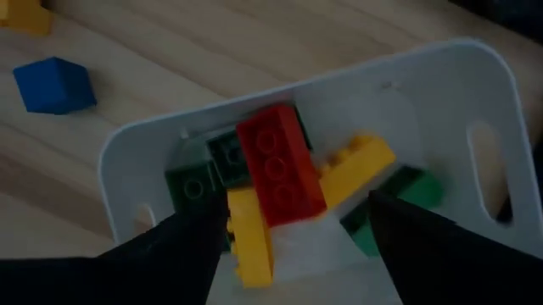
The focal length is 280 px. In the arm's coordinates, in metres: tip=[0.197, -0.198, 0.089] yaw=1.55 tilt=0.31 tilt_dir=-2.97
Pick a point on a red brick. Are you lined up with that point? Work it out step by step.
Red brick: pixel (280, 165)
Spot straight below the gripper: (297, 182)
Gap right in the picture ≈ -0.009 m
Gap up in the picture ≈ 0.009 m
Picture right, in the arm's axes = (cos(yaw), sin(yaw)) = (cos(1.55), sin(1.55)) = (0.021, 1.000)
Picture up, in the arm's axes = (-sin(yaw), cos(yaw)) = (-1.000, 0.021)
Move = gap right × picture right + gap up × picture up = -0.009 × (0.021, 1.000) + 0.009 × (-1.000, 0.021) = (-0.009, -0.009) m
New position = tip + move = (0.197, -0.198) + (-0.009, -0.009) = (0.188, -0.207) m
Distance to move = √((-0.009)² + (-0.009)²) = 0.013 m
Lined up (within 0.02 m)? 0.013 < 0.02, so yes
